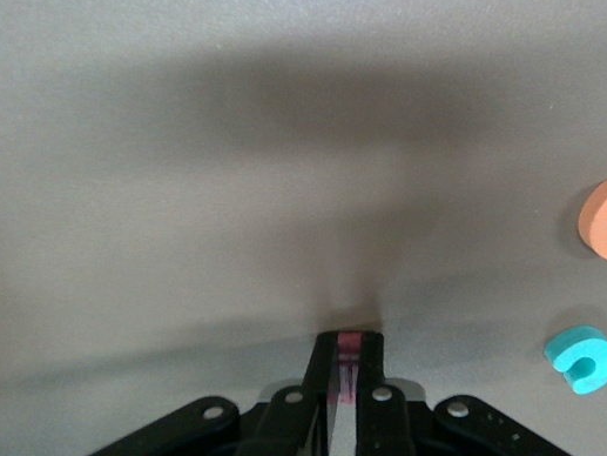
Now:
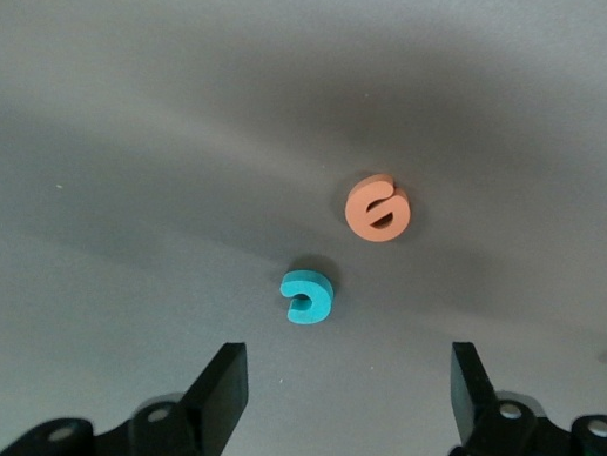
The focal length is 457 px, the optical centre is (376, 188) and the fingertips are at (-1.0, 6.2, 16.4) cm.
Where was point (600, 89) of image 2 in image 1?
out of view
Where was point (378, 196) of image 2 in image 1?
out of view
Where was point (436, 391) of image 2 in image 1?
out of view
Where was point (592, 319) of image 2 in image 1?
out of view
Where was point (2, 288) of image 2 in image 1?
out of view
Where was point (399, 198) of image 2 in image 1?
out of view
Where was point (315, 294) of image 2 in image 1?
[596, 351]
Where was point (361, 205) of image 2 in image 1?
[606, 226]
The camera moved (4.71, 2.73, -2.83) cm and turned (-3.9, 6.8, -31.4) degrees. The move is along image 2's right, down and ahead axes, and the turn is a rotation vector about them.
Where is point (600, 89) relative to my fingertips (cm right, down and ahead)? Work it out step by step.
In image 1: out of view, so can't triangulate
Depth ≈ 16.4 cm
Right of the camera = (x - centre x) * depth / focal length = (600 - 376) * 16.4 / 457 = 8.0 cm
Down from the camera = (y - centre y) * depth / focal length = (89 - 188) * 16.4 / 457 = -3.6 cm
Offset = (right, down, depth) - fingertips = (8.0, -3.6, 16.4) - (-1.0, 6.2, 16.4) = (9.0, -9.8, 0.0) cm
Is that point where the fingertips would close? no
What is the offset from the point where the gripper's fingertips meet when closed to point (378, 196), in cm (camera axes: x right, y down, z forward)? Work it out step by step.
In image 1: out of view, so can't triangulate
Depth ≈ 17.6 cm
Right of the camera = (x - centre x) * depth / focal length = (378 - 376) * 17.6 / 457 = 0.1 cm
Down from the camera = (y - centre y) * depth / focal length = (196 - 188) * 17.6 / 457 = 0.3 cm
Offset = (right, down, depth) - fingertips = (0.1, 0.3, 17.6) - (-1.0, 6.2, 16.4) = (1.1, -5.9, 1.2) cm
Is that point where the fingertips would close? no
